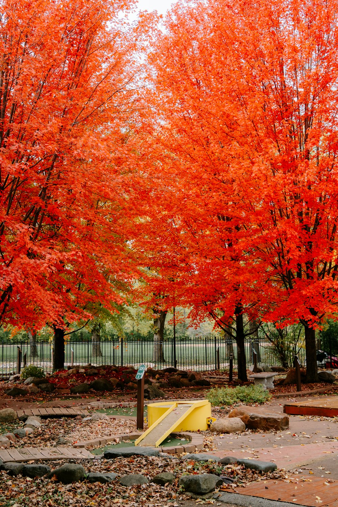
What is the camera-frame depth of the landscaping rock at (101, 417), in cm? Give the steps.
Opposite edges: (91, 417), (107, 415)
Actual span across the view ≈ 36.2 cm
Span in pixels = sqrt((107 - 91)^2 + (417 - 415)^2) = 16 px
Focal length ≈ 450 px
Depth = focal length * actual span / span in pixels = 450 * 36.2 / 16 = 1018.1 cm
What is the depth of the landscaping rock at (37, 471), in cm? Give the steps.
Opposite edges: (21, 471), (50, 471)
Actual span across the view ≈ 33.7 cm
Span in pixels = 50 - 21 = 29 px
Depth = focal length * actual span / span in pixels = 450 * 33.7 / 29 = 522.9 cm
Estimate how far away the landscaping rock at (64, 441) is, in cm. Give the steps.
Opposite edges: (56, 442), (72, 442)
Actual span across the view ≈ 25.4 cm
Span in pixels = 72 - 56 = 16 px
Depth = focal length * actual span / span in pixels = 450 * 25.4 / 16 = 714.4 cm
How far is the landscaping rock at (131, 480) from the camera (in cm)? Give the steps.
Opposite edges: (118, 481), (146, 477)
Actual span across the view ≈ 31.6 cm
Span in pixels = sqrt((146 - 118)^2 + (481 - 477)^2) = 28 px
Depth = focal length * actual span / span in pixels = 450 * 31.6 / 28 = 507.9 cm
